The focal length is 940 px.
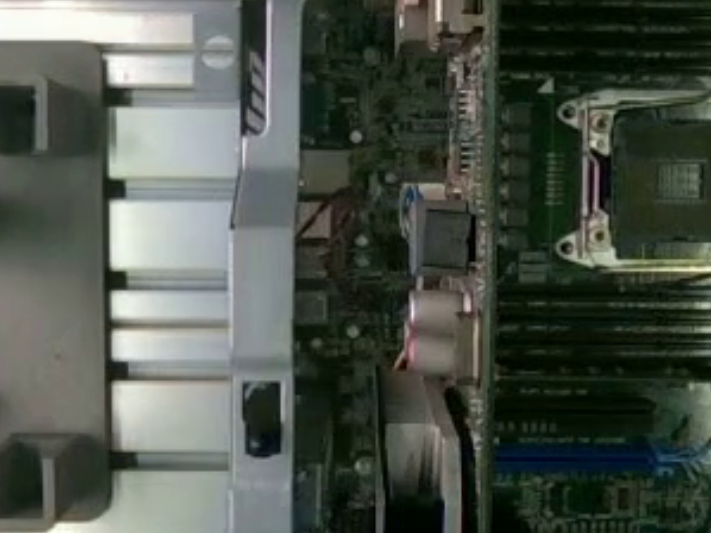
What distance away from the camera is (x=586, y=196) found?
0.38m

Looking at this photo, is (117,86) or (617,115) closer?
(617,115)

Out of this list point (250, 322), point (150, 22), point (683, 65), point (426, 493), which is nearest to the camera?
point (426, 493)

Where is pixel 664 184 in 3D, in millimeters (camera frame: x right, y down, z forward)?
(128, -34, 382)

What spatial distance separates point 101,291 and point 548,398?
0.20 meters

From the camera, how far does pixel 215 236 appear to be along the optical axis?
40.9cm

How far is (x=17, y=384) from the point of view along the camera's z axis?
40.9cm

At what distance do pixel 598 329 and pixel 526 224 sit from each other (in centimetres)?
5.3

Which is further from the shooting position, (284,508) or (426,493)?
(284,508)

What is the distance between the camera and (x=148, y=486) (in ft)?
1.36

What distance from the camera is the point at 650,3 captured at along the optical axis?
377 millimetres

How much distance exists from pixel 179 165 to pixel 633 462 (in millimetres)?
230

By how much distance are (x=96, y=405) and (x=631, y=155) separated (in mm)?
250

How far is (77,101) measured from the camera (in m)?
0.39

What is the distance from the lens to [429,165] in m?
0.38

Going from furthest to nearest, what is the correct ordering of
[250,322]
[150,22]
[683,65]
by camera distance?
1. [150,22]
2. [683,65]
3. [250,322]

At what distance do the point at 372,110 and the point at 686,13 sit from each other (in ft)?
0.44

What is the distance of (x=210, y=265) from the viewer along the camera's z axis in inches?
16.14

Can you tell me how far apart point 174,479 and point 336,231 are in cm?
13.3

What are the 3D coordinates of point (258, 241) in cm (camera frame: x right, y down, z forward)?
(-2.5, -0.6, 23.9)

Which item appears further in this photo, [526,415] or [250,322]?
[526,415]

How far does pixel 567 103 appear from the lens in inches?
15.02

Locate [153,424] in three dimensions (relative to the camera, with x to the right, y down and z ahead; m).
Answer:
(-0.088, 0.069, 0.414)
